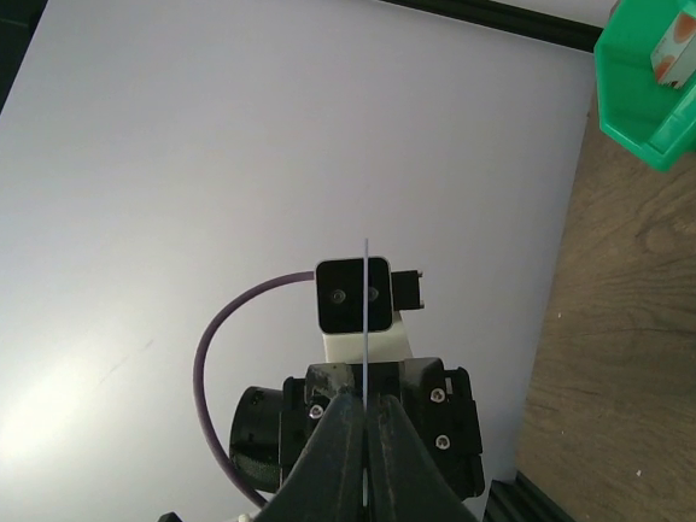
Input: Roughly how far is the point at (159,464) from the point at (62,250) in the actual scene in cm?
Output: The Euclidean distance from the point at (159,464) to the point at (62,250) measures 36.5 cm.
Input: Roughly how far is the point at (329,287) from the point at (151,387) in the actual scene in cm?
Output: The Euclidean distance from the point at (329,287) to the point at (151,387) measures 56.0 cm.
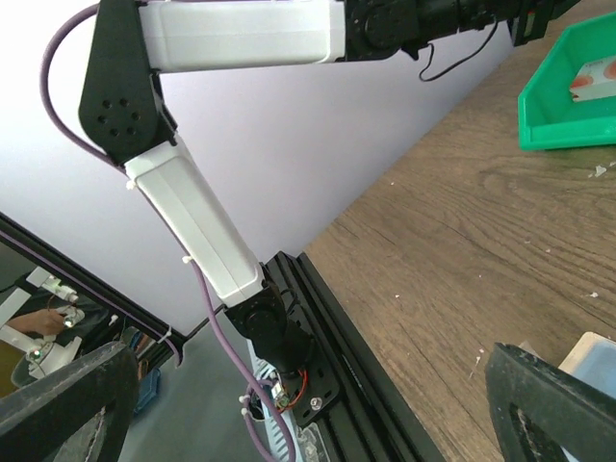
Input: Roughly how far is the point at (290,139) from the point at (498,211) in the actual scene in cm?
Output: The Euclidean distance from the point at (290,139) to the point at (498,211) measures 40.4 cm.
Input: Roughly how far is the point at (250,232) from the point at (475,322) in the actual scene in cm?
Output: The Euclidean distance from the point at (250,232) to the point at (475,322) measures 49.2 cm.
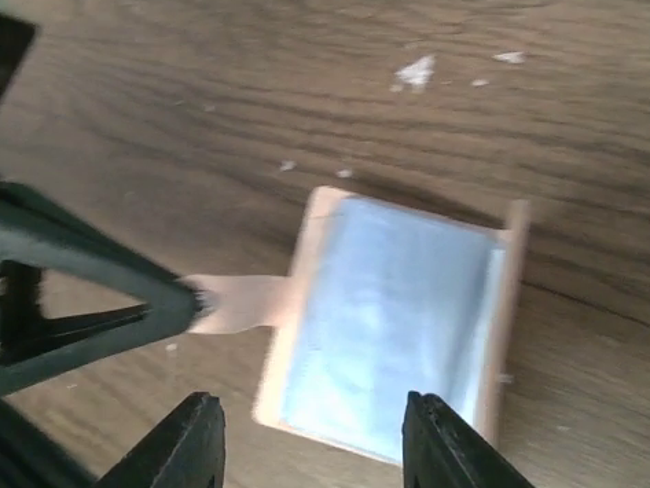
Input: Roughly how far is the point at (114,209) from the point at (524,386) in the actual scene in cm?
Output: The Euclidean distance from the point at (114,209) to the point at (524,386) measures 24.9 cm.
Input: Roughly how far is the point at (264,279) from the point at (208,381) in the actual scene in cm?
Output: The Euclidean distance from the point at (264,279) to the point at (208,381) measures 9.0 cm.
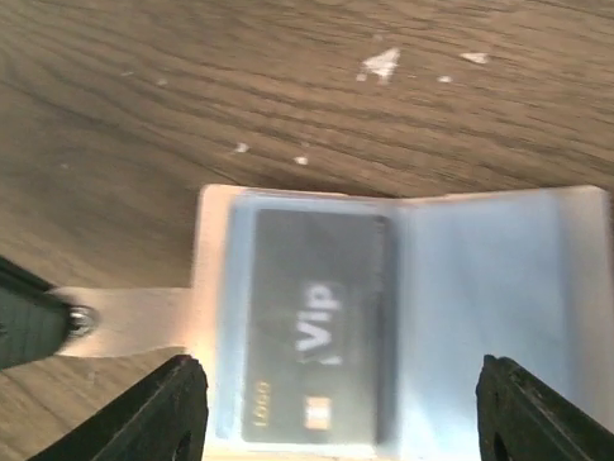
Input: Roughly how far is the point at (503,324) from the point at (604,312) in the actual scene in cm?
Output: The Euclidean distance from the point at (503,324) to the point at (604,312) measures 3.4 cm.
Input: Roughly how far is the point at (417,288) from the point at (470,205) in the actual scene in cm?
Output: The Euclidean distance from the point at (417,288) to the point at (470,205) measures 3.7 cm.
